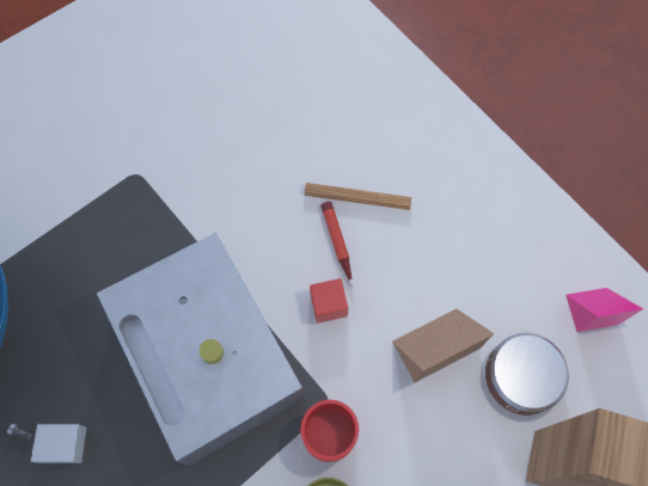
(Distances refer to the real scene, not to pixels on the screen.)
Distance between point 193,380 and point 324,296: 16.4 centimetres
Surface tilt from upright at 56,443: 90°
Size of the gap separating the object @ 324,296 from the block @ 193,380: 5.2 centimetres
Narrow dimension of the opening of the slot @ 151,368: 2.2 centimetres
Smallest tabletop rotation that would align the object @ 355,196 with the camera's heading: 81°
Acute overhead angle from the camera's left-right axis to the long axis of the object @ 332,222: 74°
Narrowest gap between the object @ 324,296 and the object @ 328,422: 9.1 centimetres
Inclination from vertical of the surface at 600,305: 33°
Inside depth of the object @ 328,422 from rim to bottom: 4.1 centimetres
